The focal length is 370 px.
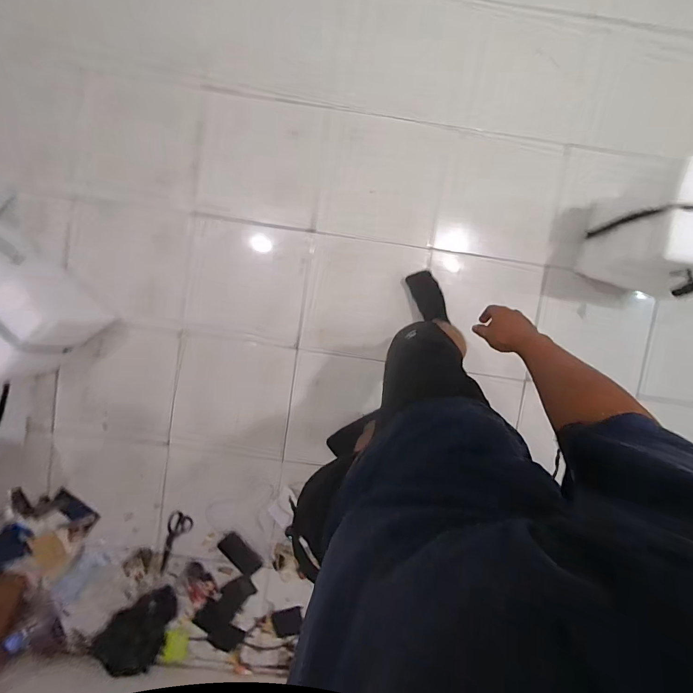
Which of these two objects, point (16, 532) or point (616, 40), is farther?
point (16, 532)

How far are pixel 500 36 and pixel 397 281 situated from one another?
856 mm

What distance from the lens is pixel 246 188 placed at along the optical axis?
1.258m

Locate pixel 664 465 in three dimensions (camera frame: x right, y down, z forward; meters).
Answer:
(0.179, 0.067, 0.206)

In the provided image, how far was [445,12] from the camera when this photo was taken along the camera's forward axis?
115.9 centimetres

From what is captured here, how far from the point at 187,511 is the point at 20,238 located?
3.433 ft

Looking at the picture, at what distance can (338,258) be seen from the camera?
1.256 meters

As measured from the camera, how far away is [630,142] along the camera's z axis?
1.196 m

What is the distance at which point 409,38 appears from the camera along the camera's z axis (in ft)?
3.964

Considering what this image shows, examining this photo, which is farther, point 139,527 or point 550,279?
point 139,527

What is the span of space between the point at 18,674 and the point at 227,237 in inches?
58.45

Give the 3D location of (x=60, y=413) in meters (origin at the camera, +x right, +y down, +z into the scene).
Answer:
(-0.973, 0.226, 1.311)

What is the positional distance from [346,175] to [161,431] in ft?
3.518

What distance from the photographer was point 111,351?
127.8 centimetres

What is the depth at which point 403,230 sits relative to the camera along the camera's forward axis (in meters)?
1.240

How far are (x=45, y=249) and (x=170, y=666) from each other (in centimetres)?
144.8

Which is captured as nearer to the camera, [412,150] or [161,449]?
[412,150]

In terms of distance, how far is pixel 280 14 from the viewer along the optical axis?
1157 millimetres

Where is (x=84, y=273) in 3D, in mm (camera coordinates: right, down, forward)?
(-850, -237, 1234)

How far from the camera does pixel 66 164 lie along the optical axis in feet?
3.936

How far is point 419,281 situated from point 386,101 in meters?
0.680
